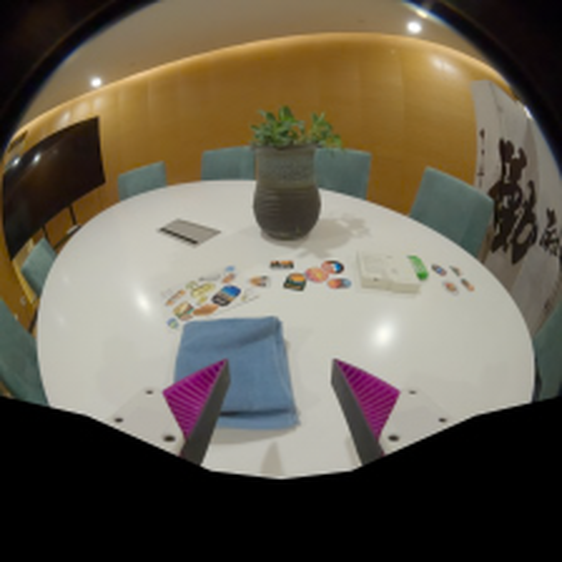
<question>Would pixel (104, 277) be farther from the viewpoint than pixel (292, 324)? True or false?</question>
<answer>true</answer>
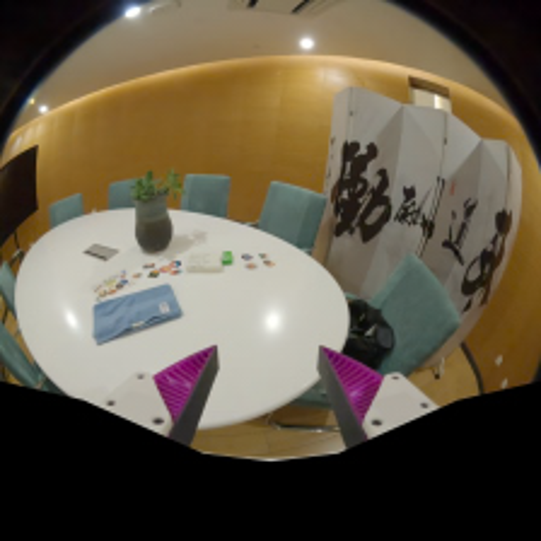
<question>Would pixel (387, 315) be farther from the viewpoint than pixel (259, 235)? True or false?</question>
<answer>false</answer>
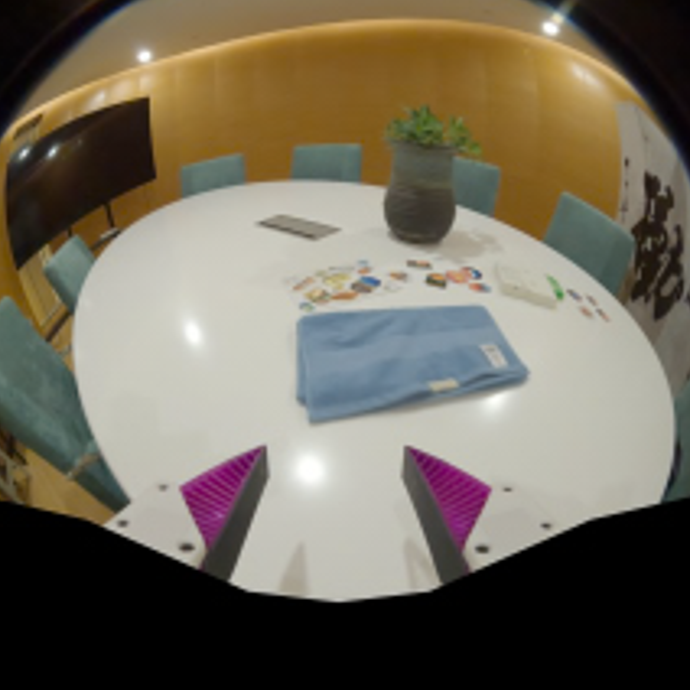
<question>Would pixel (473, 372) be farther from the viewpoint than pixel (525, 437)? True or false?</question>
<answer>true</answer>
